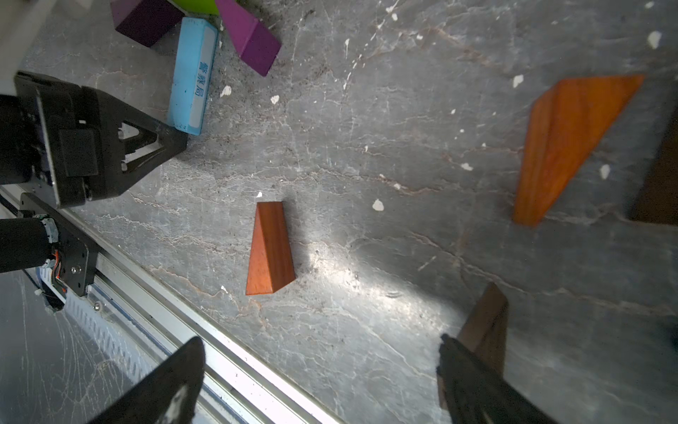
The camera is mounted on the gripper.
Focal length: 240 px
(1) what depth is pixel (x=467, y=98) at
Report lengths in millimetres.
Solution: 137mm
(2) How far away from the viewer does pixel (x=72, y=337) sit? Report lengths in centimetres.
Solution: 32.7cm
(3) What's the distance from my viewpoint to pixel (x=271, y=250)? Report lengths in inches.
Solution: 6.6in
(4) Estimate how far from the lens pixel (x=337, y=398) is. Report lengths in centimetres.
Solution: 17.9cm
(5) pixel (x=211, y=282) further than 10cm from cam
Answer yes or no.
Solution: yes
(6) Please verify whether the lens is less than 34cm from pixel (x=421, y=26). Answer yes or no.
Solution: yes
